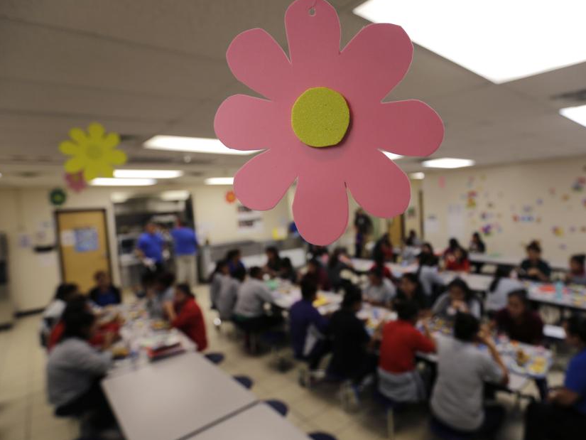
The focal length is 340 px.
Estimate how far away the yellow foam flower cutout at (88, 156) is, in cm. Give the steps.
Opposite edges: (64, 169), (125, 153)
Actual size ≈ 31.7 cm
Size in pixels = sqrt((125 - 64)^2 + (169 - 153)^2) = 63 px
Depth = focal length * actual size / size in pixels = 340 * 31.7 / 63 = 171.1 cm
